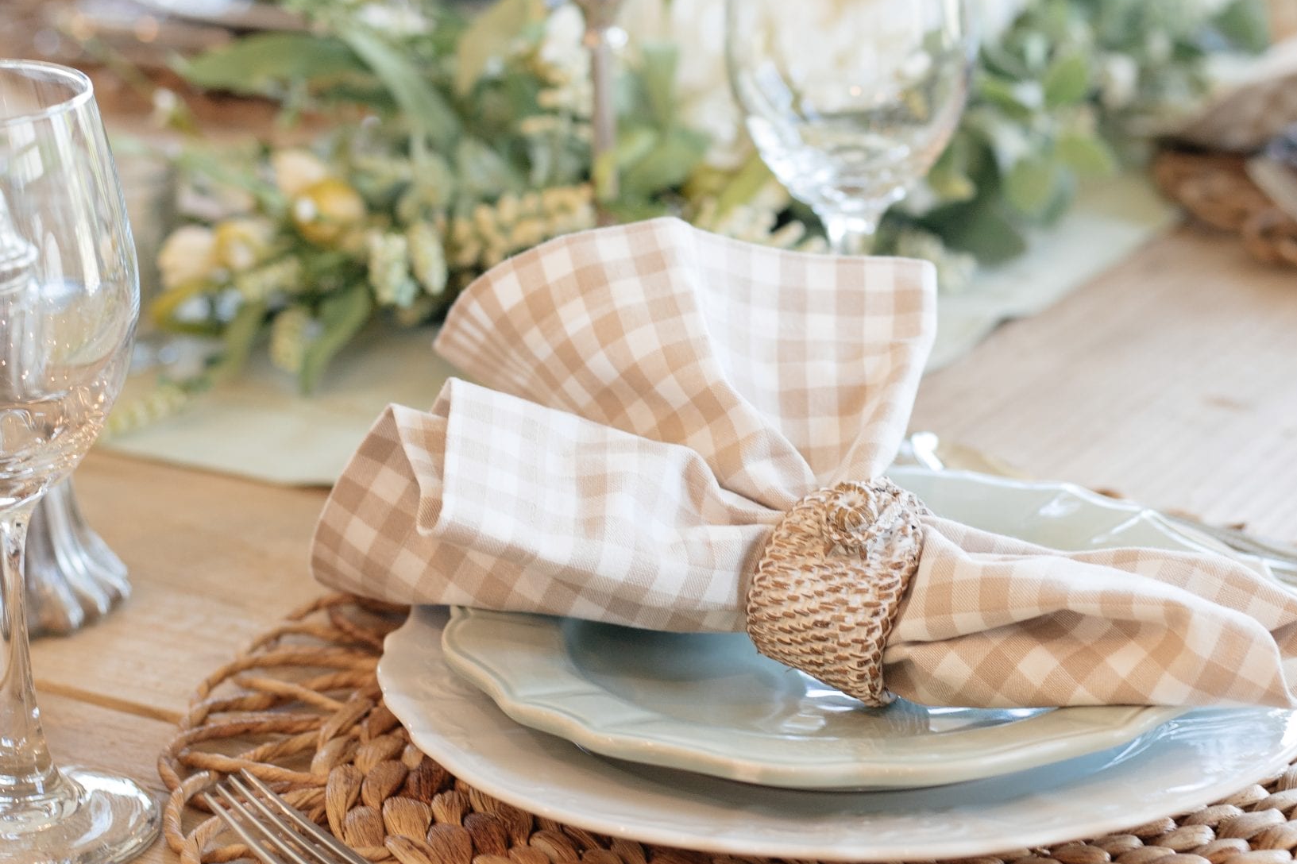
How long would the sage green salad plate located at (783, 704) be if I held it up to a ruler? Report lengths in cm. The overall length of the sage green salad plate located at (783, 704) works out to 19.9 cm.
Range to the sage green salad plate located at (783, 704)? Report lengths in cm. From the lens, the sage green salad plate located at (783, 704) is about 102.7 cm away.
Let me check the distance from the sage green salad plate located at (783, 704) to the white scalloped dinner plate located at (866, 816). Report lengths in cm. The straight-line distance between the sage green salad plate located at (783, 704) and the white scalloped dinner plate located at (866, 816) is 6.3 cm.
